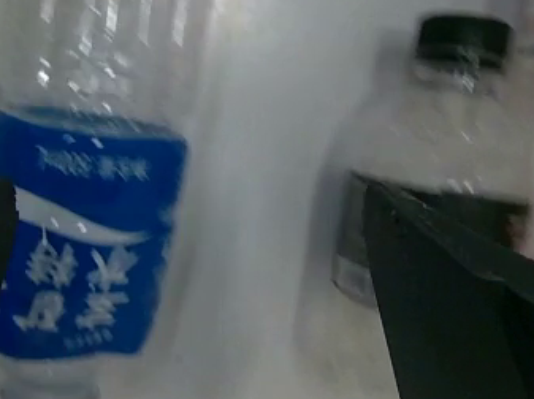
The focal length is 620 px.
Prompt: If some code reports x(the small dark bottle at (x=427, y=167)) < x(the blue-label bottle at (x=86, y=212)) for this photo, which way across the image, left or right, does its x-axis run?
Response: left

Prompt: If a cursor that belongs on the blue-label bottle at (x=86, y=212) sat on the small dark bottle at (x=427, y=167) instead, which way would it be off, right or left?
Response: right

